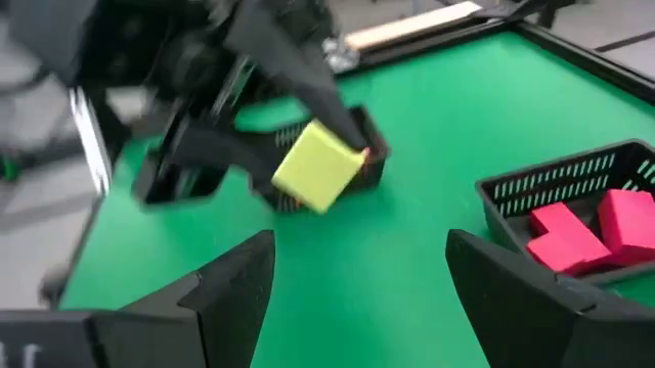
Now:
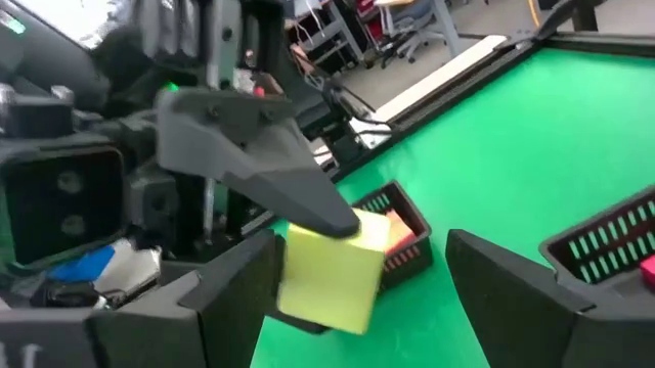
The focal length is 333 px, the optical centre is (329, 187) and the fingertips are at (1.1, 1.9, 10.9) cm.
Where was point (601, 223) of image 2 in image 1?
[521, 176]
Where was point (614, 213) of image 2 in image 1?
[531, 171]
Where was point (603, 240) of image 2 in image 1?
[516, 189]
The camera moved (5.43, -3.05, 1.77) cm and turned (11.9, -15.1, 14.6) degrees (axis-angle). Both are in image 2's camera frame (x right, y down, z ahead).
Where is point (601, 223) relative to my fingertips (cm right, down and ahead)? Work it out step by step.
Match in image 1: (521, 176)
Lens distortion: small
Corrected for the turn = (521, 176) rotated by (-11.9, 15.1, -14.6) degrees = (659, 179)
Shift in x = 659 - 601 = 58 px
Pixels from centre = 659 - 329 = 330 px
Depth = (focal length * move right - pixels from centre * move ahead) / shift = (333 * 5.43 - 330 * 1.77) / 58 = (1808.19 - 584.1) / 58 = 1224.09 / 58 = 21.1 cm
Right of the camera ~ 17.4 cm
Down from the camera ~ 2.3 cm
Offset = (right, down, depth) - fingertips = (17.4, 2.3, 21.1) - (1.1, 1.9, 10.9) = (16.3, 0.4, 10.2) cm
Would closing now pinch that exact spot? no
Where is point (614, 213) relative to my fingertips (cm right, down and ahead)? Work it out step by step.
Match in image 1: (531, 171)
Lens distortion: small
Corrected for the turn = (531, 171) rotated by (-11.9, 15.1, -14.6) degrees = (671, 169)
Shift in x = 671 - 614 = 57 px
Pixels from centre = 671 - 329 = 342 px
Depth = (focal length * move right - pixels from centre * move ahead) / shift = (333 * 5.43 - 342 * 1.77) / 57 = (1808.19 - 605.34) / 57 = 1202.85 / 57 = 21.1 cm
Right of the camera ~ 18.3 cm
Down from the camera ~ 1.7 cm
Offset = (right, down, depth) - fingertips = (18.3, 1.7, 21.1) - (1.1, 1.9, 10.9) = (17.2, -0.2, 10.2) cm
Would closing now pinch that exact spot? no
